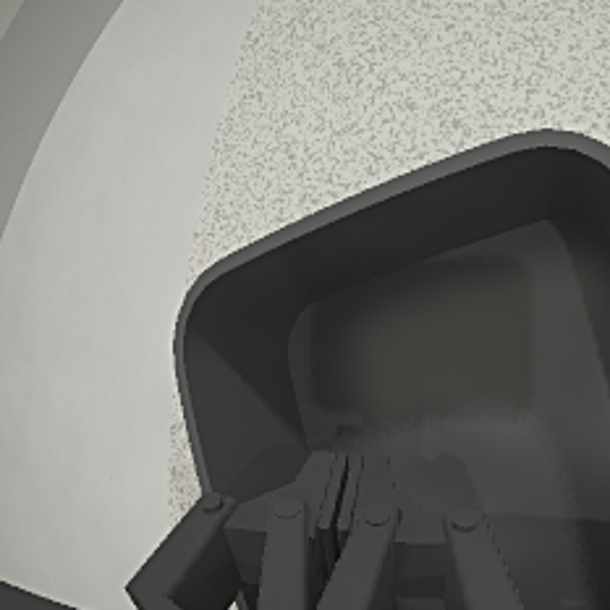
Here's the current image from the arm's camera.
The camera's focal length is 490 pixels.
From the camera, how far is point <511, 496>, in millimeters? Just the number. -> 112
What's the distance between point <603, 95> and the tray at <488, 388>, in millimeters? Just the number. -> 91
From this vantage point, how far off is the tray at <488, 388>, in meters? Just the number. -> 0.120
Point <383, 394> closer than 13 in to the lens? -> yes
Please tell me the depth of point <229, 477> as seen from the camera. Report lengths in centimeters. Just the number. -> 11.5
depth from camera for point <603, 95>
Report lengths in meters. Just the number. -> 0.113
